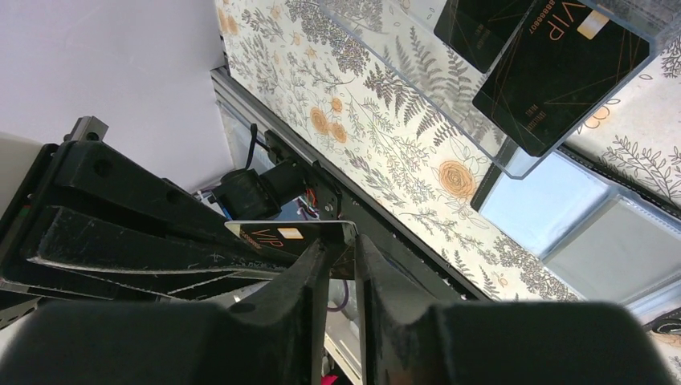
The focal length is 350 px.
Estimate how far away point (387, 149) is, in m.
0.388
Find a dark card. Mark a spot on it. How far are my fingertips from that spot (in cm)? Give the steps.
Where the fingertips would meet: pixel (341, 239), depth ≈ 14.9 cm
Dark card: pixel (573, 55), depth ≈ 17.3 cm
Forward = object depth - fingertip depth = 17.3 - 14.9 = 2.4 cm
Right of the fingertips ≈ 11.7 cm
Down from the fingertips ≈ -8.9 cm
Total distance = sqrt(forward^2 + right^2 + down^2) = sqrt(2.4^2 + 11.7^2 + (-8.9)^2) = 14.9 cm
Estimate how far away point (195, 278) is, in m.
0.184
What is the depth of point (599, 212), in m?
0.231
